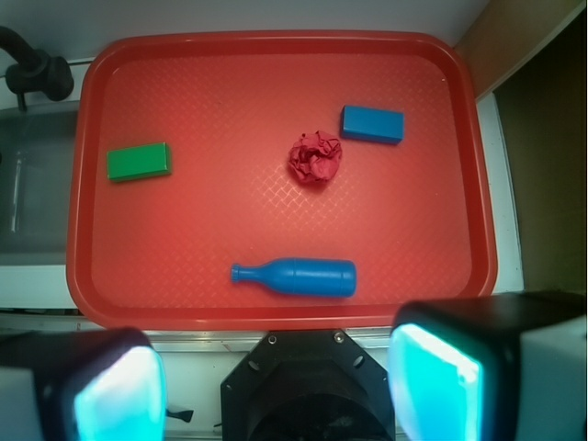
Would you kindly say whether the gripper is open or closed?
The gripper is open
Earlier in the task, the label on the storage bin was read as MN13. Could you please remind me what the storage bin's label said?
The storage bin's label said MN13.
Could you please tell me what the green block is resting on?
On the red tray
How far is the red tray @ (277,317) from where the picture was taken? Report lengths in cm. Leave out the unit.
27.2
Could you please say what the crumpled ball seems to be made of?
It seems to be made of crumpled paper or tissue.
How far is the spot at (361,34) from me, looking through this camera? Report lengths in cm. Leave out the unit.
31.0
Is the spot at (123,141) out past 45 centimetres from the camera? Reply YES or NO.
NO
